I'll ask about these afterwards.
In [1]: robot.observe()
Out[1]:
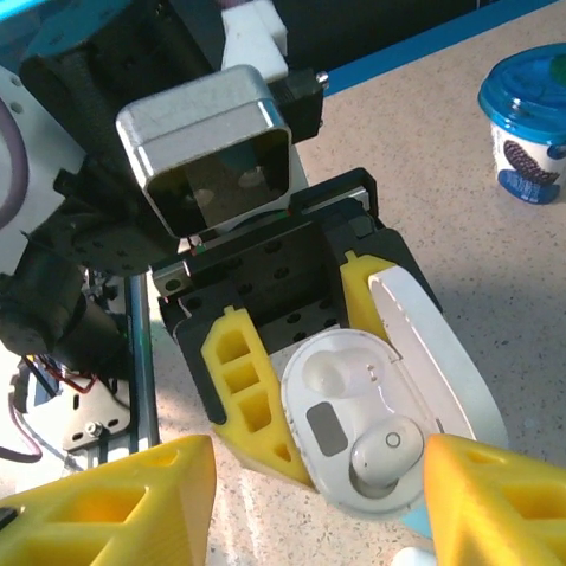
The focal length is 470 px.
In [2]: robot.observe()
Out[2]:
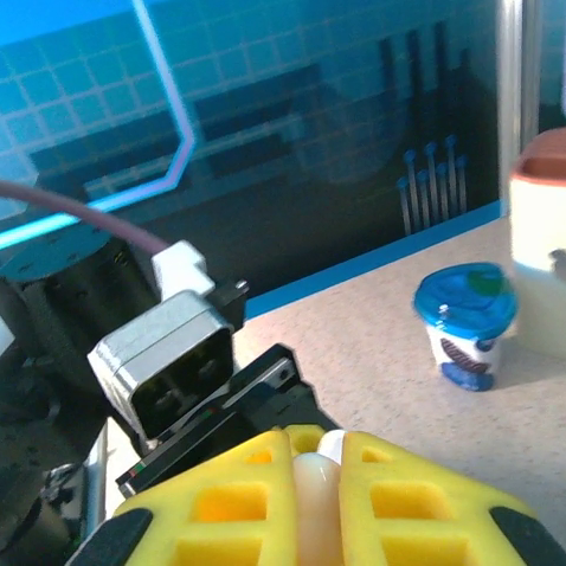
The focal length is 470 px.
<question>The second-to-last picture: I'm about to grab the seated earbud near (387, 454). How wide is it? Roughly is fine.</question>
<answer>15 millimetres.</answer>
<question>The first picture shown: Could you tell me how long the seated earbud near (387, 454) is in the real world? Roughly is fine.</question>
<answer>23 millimetres.</answer>
